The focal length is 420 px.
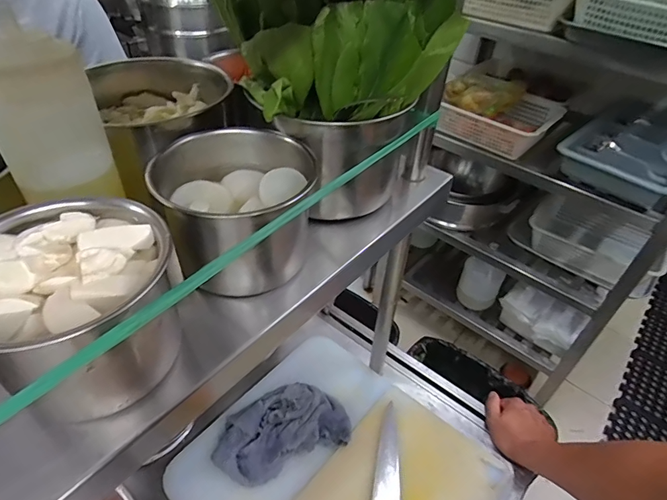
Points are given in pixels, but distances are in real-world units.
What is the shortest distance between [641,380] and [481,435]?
5.188ft

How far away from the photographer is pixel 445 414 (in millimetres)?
713

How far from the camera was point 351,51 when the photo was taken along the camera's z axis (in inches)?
12.79

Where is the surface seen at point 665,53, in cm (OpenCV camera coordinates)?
(64.6, -38.2, 82.7)

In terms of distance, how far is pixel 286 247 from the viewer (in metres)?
0.353

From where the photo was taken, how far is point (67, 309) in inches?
8.61

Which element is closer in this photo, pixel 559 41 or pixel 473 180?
pixel 559 41

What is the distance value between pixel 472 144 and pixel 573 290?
0.566 m

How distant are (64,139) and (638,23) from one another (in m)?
1.027

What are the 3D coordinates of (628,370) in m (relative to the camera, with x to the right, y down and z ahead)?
(1.278, 0.521, 1.842)

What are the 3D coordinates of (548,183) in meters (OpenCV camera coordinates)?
(0.614, -0.190, 1.212)

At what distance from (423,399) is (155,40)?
194.5cm

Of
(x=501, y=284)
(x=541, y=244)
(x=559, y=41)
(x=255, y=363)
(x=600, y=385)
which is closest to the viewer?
(x=255, y=363)

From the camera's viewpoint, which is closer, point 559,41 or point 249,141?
point 249,141

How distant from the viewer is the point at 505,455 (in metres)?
0.664

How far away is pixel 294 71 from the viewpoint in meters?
0.326

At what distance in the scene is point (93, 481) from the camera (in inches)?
23.24

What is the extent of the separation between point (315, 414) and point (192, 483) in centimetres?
19.1

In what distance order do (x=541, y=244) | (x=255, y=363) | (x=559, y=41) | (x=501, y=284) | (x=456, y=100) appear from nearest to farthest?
(x=255, y=363) < (x=559, y=41) < (x=456, y=100) < (x=541, y=244) < (x=501, y=284)

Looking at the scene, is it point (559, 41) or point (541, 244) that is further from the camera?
point (541, 244)

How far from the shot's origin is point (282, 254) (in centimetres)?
35.5

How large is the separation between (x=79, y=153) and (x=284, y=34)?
162 mm

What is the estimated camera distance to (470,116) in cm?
125.0
